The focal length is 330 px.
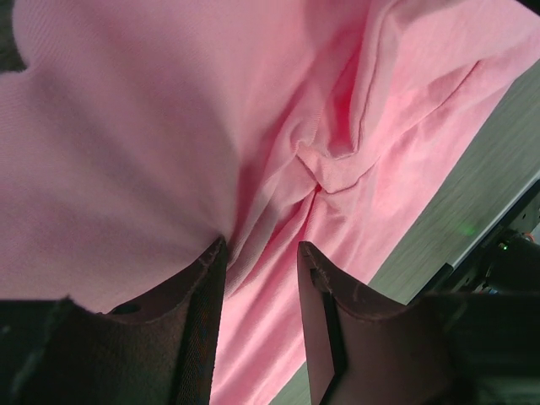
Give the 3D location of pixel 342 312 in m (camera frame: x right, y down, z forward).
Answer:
(0.015, 0.022, 0.067)

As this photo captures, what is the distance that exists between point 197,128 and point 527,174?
0.368 meters

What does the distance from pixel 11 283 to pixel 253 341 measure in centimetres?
11.9

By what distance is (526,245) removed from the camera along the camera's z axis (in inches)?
12.87

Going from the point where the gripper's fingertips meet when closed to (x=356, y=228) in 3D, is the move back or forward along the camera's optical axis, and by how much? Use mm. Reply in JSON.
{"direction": "forward", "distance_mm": 42}

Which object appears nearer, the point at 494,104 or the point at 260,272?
the point at 260,272

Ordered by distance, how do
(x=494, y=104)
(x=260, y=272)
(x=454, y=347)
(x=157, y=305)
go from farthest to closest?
(x=494, y=104), (x=260, y=272), (x=157, y=305), (x=454, y=347)

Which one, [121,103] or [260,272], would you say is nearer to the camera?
[121,103]

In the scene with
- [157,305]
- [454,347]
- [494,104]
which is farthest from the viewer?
[494,104]

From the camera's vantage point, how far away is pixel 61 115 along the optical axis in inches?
3.69

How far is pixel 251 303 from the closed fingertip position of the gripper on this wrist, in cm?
4.1

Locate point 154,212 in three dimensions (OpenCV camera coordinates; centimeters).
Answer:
(-4.3, 0.3, 12.1)

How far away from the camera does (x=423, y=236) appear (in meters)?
0.264

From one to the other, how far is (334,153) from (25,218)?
0.387ft

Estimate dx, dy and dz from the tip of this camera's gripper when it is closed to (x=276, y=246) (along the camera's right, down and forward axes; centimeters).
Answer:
(0.6, 0.2, 1.2)

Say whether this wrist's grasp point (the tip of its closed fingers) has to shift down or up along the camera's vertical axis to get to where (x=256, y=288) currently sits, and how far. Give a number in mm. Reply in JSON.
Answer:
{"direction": "down", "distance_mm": 24}

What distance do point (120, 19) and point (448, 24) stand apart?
0.461ft

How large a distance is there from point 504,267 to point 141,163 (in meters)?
0.361

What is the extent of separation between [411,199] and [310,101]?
0.387 feet

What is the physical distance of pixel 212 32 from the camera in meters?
0.105

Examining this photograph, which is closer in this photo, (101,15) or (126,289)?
(101,15)

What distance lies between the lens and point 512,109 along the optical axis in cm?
26.2

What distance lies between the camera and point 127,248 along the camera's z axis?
12.2 cm

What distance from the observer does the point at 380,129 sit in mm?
167

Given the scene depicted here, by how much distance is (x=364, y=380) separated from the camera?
0.193 feet

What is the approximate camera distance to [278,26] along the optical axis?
0.119m

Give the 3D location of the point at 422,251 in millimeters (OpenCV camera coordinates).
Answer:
(125, 39, 273)
